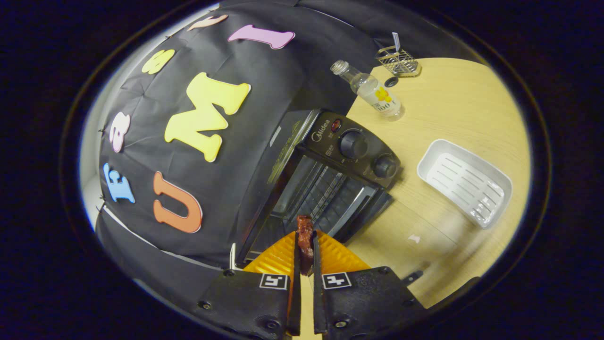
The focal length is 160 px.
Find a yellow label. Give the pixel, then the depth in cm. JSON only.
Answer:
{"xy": [373, 92], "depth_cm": 23.7}

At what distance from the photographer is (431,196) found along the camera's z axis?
177 mm

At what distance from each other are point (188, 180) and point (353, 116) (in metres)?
0.709

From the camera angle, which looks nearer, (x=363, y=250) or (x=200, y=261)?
(x=363, y=250)

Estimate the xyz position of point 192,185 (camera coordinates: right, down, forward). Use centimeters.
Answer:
(-46.5, 5.2, 51.9)

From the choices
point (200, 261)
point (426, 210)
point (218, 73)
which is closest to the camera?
point (426, 210)

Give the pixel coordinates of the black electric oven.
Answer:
(325,174)

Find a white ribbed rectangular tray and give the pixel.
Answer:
(465, 182)

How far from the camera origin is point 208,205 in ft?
1.846

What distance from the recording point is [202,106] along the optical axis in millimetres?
444

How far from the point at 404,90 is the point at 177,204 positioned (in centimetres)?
98.9

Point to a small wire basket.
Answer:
(397, 61)

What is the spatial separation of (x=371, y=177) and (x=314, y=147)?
0.109m

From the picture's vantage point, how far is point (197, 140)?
486mm

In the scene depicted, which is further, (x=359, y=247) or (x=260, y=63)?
(x=260, y=63)

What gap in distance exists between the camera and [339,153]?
0.177 meters

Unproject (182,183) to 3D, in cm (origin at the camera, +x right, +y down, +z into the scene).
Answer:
(-51.5, 4.3, 50.2)

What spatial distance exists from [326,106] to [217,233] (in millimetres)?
824

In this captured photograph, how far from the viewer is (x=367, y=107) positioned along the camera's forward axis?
1.361 ft

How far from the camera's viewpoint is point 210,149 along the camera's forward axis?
50.9cm

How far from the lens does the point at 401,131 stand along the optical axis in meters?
0.270
